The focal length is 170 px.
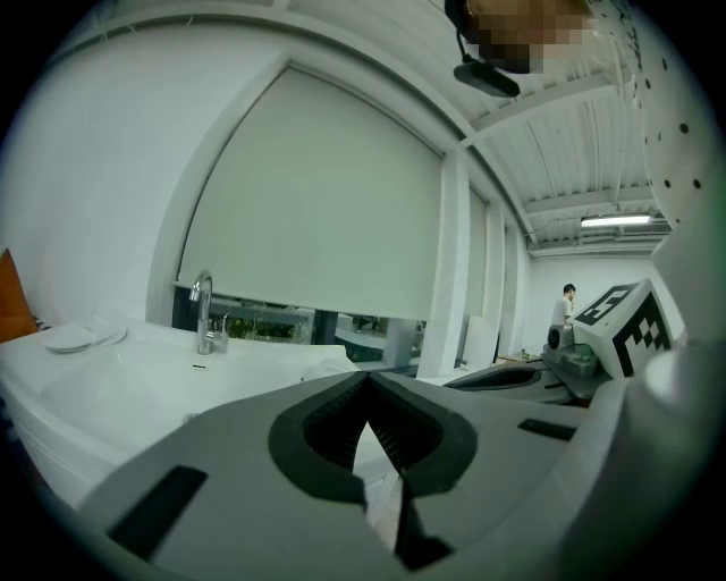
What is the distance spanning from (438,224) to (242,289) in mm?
1381

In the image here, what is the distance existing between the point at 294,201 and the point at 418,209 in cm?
84.4

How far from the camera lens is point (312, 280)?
0.791m

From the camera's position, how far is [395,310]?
105.6cm

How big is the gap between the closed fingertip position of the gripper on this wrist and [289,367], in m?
0.497

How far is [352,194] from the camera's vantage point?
0.874 m

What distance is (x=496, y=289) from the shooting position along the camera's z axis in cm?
168.2

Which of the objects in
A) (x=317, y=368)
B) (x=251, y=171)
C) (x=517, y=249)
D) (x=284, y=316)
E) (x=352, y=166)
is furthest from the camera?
(x=517, y=249)

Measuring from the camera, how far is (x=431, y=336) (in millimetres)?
1204

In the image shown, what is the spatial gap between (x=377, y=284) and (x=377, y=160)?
0.801 meters

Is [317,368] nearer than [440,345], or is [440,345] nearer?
[317,368]

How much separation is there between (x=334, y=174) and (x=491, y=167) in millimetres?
1799

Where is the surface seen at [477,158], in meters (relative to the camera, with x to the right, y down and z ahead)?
(1.224, -1.413, 1.373)

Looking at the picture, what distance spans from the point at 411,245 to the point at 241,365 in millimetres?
1101

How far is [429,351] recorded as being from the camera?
1191 mm

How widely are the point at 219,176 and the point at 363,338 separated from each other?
1.628 meters

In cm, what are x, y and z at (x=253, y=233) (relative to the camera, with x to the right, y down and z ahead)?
(-47.2, -24.3, 64.8)

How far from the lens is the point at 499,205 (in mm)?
1708

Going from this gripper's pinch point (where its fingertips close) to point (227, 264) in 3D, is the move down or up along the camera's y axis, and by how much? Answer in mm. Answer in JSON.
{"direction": "up", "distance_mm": 155}

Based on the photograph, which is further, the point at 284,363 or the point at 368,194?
the point at 368,194

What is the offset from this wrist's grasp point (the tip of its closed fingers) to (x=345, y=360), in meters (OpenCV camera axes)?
(-0.074, 0.214, 0.506)

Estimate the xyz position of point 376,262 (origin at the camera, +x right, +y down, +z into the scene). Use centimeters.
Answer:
(7.4, -15.3, 96.8)

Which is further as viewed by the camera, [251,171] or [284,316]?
[284,316]

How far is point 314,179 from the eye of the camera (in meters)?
0.767

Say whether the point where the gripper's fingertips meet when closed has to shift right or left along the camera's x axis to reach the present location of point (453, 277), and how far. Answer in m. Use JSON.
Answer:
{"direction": "right", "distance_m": 0.642}

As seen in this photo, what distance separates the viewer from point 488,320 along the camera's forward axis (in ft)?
5.583

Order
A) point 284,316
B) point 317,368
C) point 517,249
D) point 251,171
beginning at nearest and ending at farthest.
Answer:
1. point 317,368
2. point 251,171
3. point 284,316
4. point 517,249
